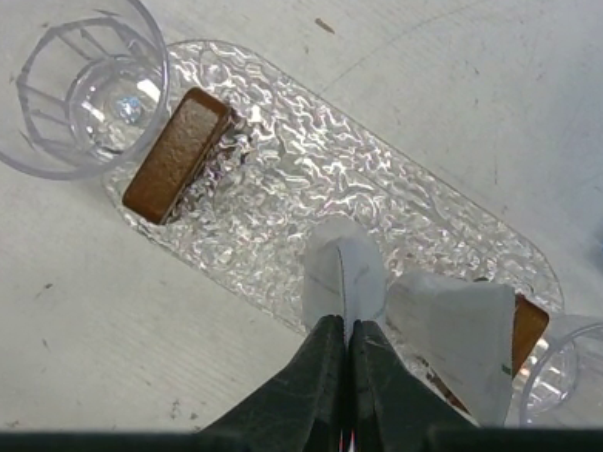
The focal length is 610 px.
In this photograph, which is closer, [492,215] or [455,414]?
[455,414]

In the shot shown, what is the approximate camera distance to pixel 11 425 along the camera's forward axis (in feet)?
1.131

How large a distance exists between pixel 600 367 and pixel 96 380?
0.286m

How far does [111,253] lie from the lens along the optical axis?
344 mm

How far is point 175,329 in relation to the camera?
0.345 meters

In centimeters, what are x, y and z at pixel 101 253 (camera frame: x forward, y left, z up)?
(34.3, 10.9, -1.6)

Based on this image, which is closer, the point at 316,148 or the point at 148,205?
the point at 148,205

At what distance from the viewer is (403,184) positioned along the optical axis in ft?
1.130

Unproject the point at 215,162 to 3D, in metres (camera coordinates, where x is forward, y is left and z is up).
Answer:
(0.338, 0.046, 0.034)

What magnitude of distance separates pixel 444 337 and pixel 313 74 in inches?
7.12

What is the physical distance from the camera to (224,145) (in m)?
0.335

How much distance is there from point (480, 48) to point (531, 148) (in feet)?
0.213

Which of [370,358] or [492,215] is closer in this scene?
[370,358]

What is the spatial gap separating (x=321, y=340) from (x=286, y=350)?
9.04 inches

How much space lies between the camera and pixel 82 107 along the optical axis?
339 mm

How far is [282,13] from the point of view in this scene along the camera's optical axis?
1.123 ft

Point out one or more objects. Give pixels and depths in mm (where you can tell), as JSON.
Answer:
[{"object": "tray", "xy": [284, 181], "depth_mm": 342}, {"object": "clear cup", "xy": [60, 73]}, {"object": "toothpaste", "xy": [340, 273]}]

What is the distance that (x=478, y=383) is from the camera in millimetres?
191
